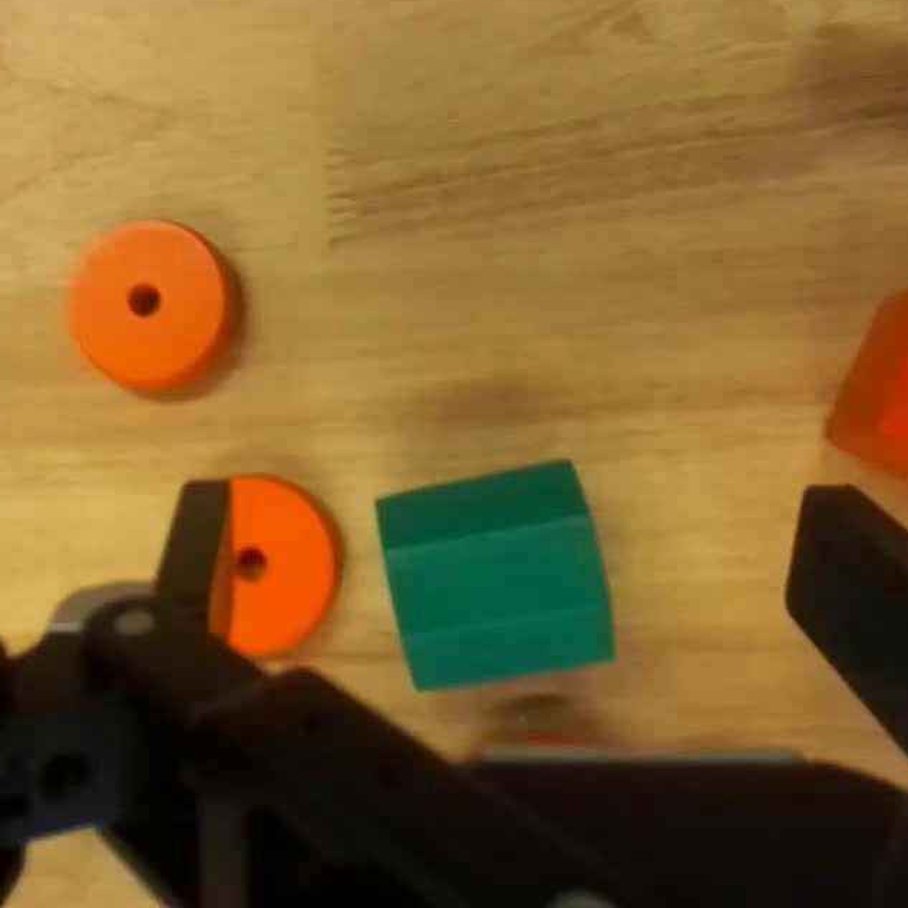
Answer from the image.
If the robot picked up the orange disc, would it need to carry it left or right to reach the green block at pixel (497, 578)?
Options: right | left
right

If the fingers spread to 2 centimeters, is the green block at pixel (497, 578) too wide for them?
Options: No | Yes
Yes

